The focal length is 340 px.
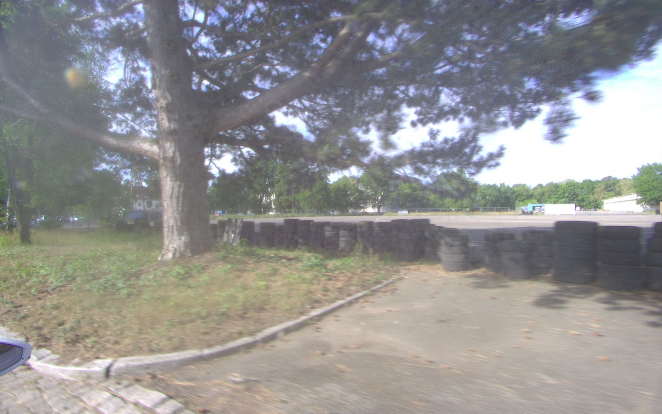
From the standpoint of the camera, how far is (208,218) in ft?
24.2

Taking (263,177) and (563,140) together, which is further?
(263,177)

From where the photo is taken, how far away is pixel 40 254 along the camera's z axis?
402 inches

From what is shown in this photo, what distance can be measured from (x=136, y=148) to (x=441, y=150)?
9.09m

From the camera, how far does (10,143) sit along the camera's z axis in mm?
13385

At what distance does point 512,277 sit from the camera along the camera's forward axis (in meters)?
6.97

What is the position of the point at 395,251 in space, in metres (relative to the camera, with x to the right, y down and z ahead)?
(1.98, 1.11, 10.37)

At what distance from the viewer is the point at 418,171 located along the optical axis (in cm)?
1144

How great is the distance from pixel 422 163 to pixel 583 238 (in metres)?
4.66

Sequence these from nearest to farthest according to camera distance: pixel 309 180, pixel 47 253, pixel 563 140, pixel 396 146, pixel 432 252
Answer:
pixel 563 140
pixel 396 146
pixel 432 252
pixel 47 253
pixel 309 180

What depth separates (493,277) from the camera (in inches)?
286

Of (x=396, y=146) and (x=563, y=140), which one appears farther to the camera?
(x=396, y=146)

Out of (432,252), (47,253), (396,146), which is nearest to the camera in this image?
(396,146)

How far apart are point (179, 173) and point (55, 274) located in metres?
3.13

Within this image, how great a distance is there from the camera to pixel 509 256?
276 inches

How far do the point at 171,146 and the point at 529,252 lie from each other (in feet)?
25.1

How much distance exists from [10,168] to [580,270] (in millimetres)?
19234

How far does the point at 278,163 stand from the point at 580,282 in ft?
33.1

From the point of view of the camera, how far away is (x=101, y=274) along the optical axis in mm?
6670

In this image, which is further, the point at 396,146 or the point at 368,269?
the point at 368,269

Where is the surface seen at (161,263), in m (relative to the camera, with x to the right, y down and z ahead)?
(-3.30, 0.93, 6.58)

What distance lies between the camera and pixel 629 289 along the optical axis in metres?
5.85

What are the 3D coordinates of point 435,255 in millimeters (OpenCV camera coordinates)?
(2818, 1085, 9183)
